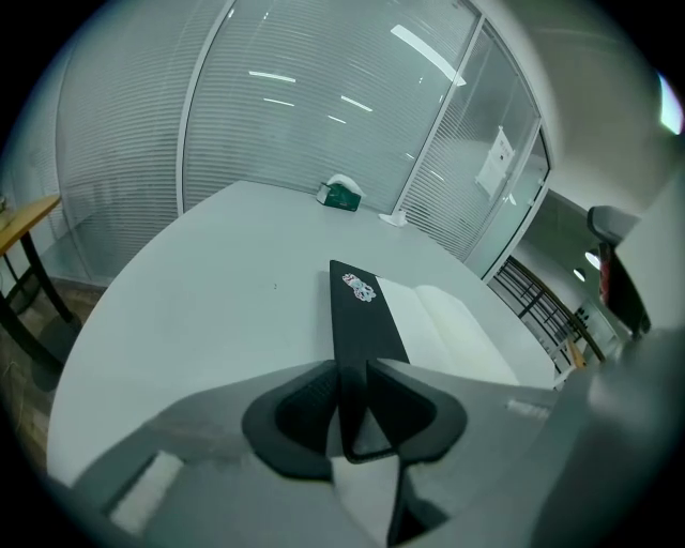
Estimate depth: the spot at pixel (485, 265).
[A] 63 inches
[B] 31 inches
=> [A] 63 inches
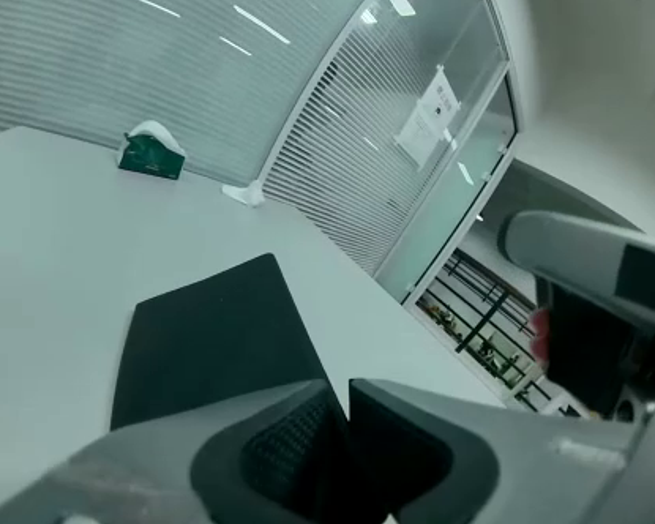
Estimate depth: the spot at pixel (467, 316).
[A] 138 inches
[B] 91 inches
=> [B] 91 inches
